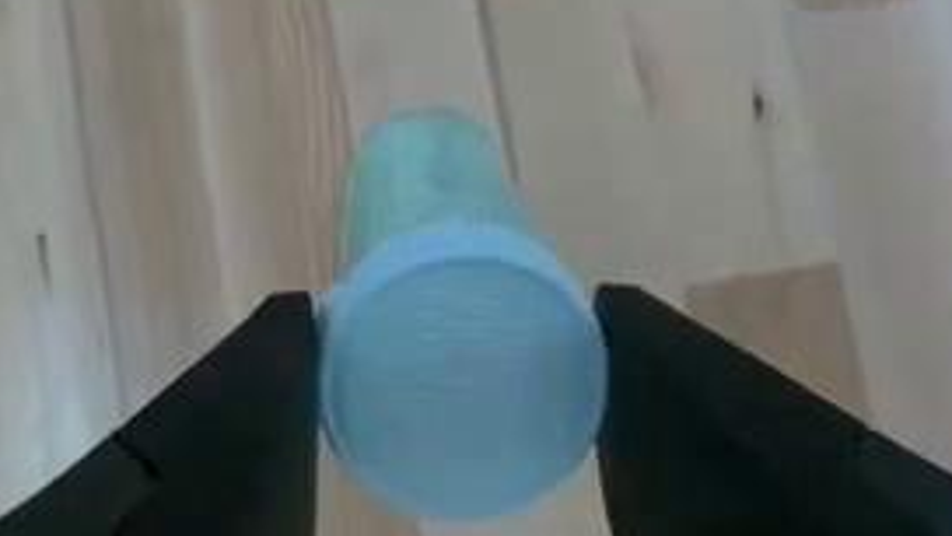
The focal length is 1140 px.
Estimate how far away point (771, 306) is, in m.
0.329
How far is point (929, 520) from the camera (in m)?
0.062
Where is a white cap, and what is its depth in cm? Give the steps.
Location: (460, 324)
Endpoints: (459, 222), (469, 516)
Apparent span = √((469 - 459)² + (516 - 222)²) = 294 px
Actual span ≈ 2.7 cm
Distance = focal length · actual span / apparent span = 1140 · 2.7 / 294 = 10.5 cm
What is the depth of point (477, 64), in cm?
34.0
